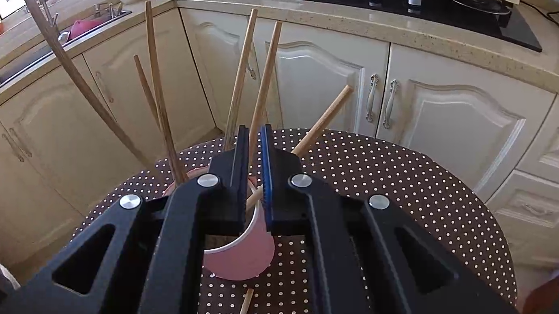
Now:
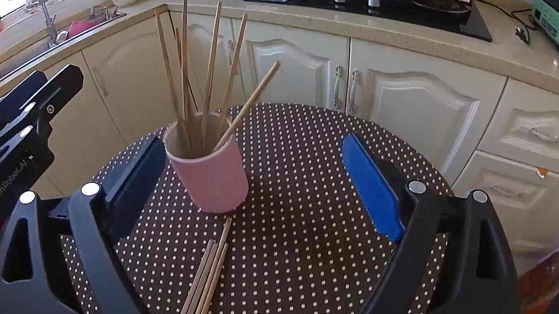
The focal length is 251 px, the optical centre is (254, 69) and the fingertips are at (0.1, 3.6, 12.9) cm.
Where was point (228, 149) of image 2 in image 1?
[256, 225]
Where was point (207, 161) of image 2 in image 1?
[234, 245]
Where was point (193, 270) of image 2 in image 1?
out of view
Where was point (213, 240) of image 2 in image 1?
out of view
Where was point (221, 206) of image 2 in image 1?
[240, 276]
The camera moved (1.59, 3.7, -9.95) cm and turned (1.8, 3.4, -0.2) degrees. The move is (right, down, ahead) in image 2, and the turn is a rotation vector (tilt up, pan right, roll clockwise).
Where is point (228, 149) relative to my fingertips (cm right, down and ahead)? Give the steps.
In image 1: (256, 225)
Lens distortion: too large to triangulate
Depth ≈ 24.7 cm
Right of the camera ≈ -2.7 cm
Down from the camera ≈ 8.2 cm
Offset = (right, down, depth) - fingertips = (-2.7, 8.2, 24.7) - (0.1, 3.6, 12.9) = (-2.8, 4.6, 11.8) cm
Is that point where the fingertips would close? no
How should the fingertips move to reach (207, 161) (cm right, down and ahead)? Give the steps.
In image 1: (234, 245)
Lens distortion: too large to triangulate
Depth ≈ 23.5 cm
Right of the camera ≈ -4.7 cm
Down from the camera ≈ 9.2 cm
Offset = (right, down, depth) - fingertips = (-4.7, 9.2, 23.5) - (0.1, 3.6, 12.9) = (-4.8, 5.6, 10.6) cm
Is that point where the fingertips would close? no
